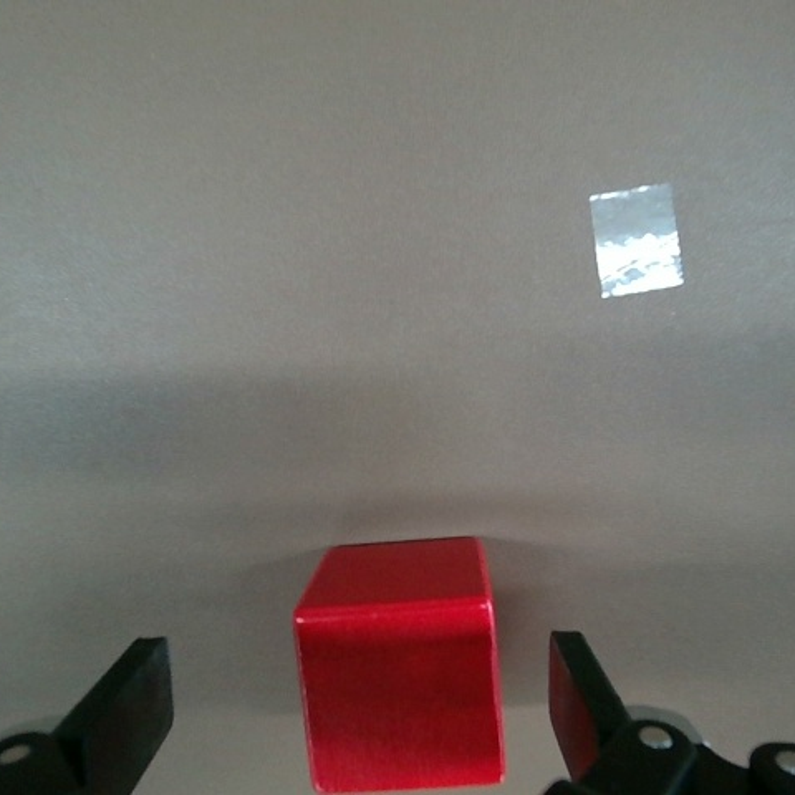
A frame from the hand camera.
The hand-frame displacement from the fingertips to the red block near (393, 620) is 0.8 cm to the right, 1.0 cm up and 0.7 cm back.
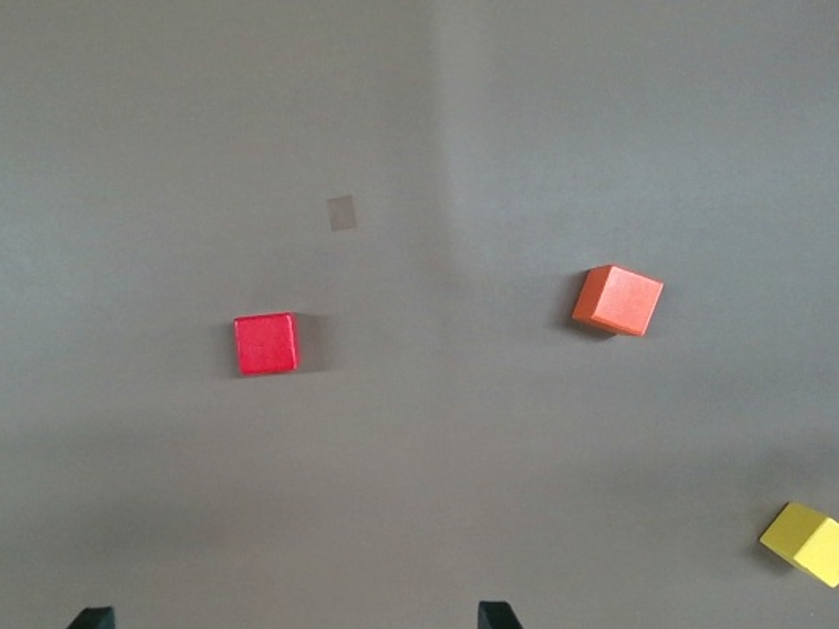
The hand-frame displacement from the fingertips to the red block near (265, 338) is 5.4 cm to the left, 7.1 cm up and 37.3 cm forward.
